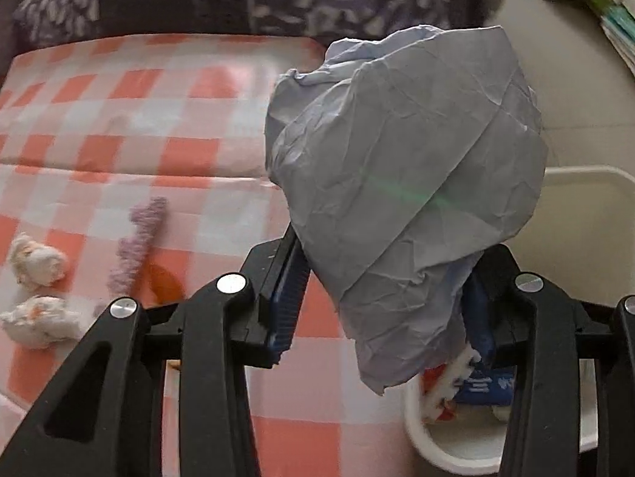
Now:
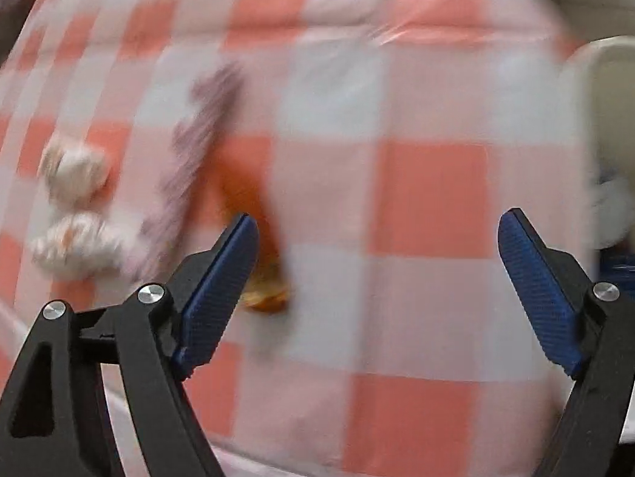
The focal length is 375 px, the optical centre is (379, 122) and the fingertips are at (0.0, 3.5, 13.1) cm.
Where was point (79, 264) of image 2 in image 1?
[44, 334]
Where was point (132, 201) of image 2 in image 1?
[86, 291]
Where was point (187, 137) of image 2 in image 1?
[128, 250]
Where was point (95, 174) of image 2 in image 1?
[57, 268]
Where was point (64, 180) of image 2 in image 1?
[32, 268]
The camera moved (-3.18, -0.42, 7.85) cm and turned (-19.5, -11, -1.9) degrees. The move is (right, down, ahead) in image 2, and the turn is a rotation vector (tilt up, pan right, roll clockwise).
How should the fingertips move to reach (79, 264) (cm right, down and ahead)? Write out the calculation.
Match in image 1: (44, 334)
Lens distortion: too large to triangulate
Depth ≈ 15.3 cm
Right of the camera ≈ -17.3 cm
Down from the camera ≈ 8.2 cm
From the fingertips = (right, down, depth) − fingertips = (-17.3, 8.2, 15.3) − (0.0, 3.5, 13.1) = (-17.3, 4.7, 2.2) cm
Would closing now pinch that exact spot? no
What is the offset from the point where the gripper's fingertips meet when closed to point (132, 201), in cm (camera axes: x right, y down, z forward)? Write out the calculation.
Match in image 1: (86, 291)
Lens distortion: too large to triangulate
Depth ≈ 18.9 cm
Right of the camera ≈ -15.0 cm
Down from the camera ≈ 4.8 cm
From the fingertips = (right, down, depth) − fingertips = (-15.0, 4.8, 18.9) − (0.0, 3.5, 13.1) = (-15.0, 1.3, 5.8) cm
Would closing now pinch that exact spot? no
